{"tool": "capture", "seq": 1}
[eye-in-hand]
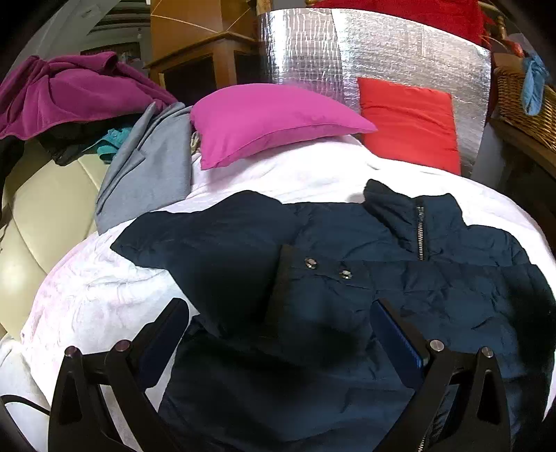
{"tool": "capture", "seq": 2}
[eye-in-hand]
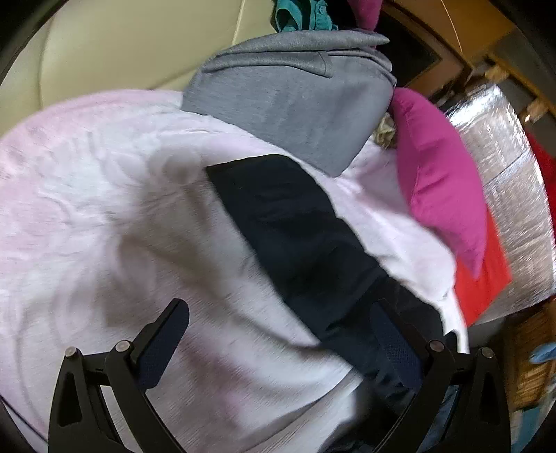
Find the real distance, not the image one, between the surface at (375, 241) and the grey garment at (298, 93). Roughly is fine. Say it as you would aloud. Twenty centimetres
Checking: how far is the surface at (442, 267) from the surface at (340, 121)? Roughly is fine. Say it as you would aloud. Thirty-six centimetres
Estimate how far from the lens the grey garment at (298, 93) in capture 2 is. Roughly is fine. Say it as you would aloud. Twenty centimetres
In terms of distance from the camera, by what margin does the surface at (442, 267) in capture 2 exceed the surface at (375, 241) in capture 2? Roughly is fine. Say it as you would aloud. Ten centimetres
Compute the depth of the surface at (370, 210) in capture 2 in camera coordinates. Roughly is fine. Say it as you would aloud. Twenty-eight centimetres
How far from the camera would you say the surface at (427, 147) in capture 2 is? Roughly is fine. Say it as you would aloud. Twenty-five centimetres
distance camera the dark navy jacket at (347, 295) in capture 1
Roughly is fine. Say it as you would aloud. Nineteen centimetres
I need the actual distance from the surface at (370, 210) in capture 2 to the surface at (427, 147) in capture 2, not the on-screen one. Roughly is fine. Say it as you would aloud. Fifteen centimetres
